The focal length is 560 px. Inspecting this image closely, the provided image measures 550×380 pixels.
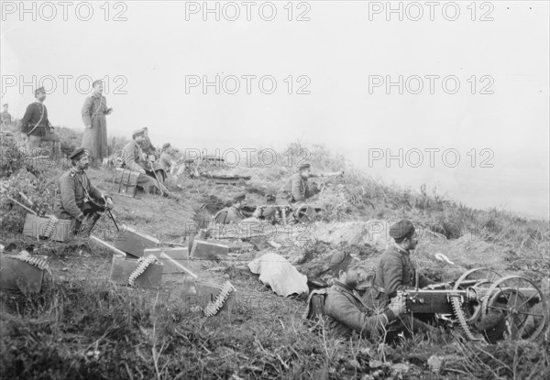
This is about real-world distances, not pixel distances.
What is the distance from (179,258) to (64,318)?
78.1 inches

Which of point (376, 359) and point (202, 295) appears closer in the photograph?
point (376, 359)

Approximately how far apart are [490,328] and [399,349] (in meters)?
0.88

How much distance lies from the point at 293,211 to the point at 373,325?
21.3ft

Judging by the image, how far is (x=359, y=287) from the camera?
6.47m

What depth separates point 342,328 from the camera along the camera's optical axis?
510 cm

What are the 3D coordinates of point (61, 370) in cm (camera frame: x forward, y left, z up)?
(396, 151, -128)

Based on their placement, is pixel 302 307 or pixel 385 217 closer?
pixel 302 307

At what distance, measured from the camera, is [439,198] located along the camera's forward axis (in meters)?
13.2

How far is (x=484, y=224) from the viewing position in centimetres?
1098

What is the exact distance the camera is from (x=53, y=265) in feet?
21.2

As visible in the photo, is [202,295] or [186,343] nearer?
[186,343]

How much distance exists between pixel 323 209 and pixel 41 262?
24.0 ft

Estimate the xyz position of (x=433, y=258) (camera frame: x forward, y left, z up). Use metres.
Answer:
(8.02, -2.28, -0.99)

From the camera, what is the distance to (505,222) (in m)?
11.4

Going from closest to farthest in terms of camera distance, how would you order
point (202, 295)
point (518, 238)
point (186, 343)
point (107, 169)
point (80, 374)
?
point (80, 374), point (186, 343), point (202, 295), point (518, 238), point (107, 169)

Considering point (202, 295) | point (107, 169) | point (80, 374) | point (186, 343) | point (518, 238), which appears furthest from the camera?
point (107, 169)

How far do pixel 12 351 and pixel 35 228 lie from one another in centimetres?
347

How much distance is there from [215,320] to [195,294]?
20.6 inches

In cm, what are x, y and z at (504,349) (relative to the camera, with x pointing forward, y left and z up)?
(462, -190, -132)

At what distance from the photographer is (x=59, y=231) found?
709 centimetres

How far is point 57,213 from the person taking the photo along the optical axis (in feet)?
25.0

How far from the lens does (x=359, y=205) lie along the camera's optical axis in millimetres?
12602
